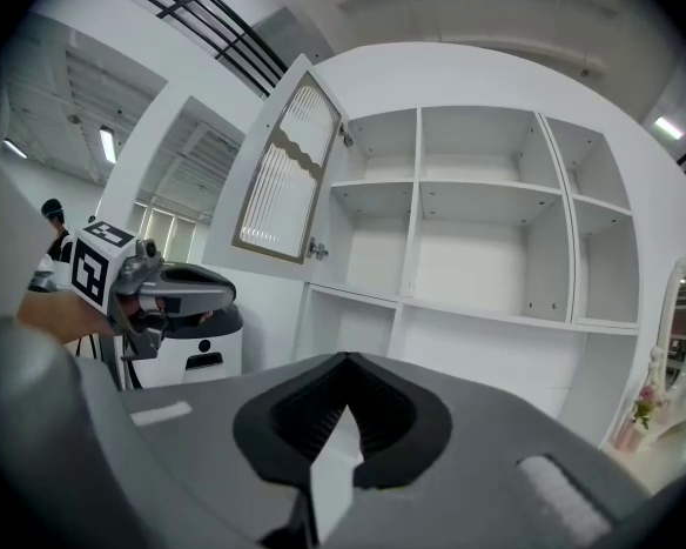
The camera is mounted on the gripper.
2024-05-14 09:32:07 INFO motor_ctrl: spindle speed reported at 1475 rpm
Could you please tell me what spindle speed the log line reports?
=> 1475 rpm
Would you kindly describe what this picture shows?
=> A wide-angle view from a gripper shows a white wall cabinet with empty shelves and an open glass-panelled door, with a second hand-held gripper on the left and a person in the background.
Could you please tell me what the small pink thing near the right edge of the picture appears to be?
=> It appears to be a small bunch of pink flowers with some green leaves.
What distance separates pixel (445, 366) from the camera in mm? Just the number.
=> 505
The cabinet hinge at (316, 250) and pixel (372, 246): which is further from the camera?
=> pixel (372, 246)
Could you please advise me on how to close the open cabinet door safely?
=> Push the door gently by its frame rather than the glass, and keep fingers and grippers clear of the hinge side.
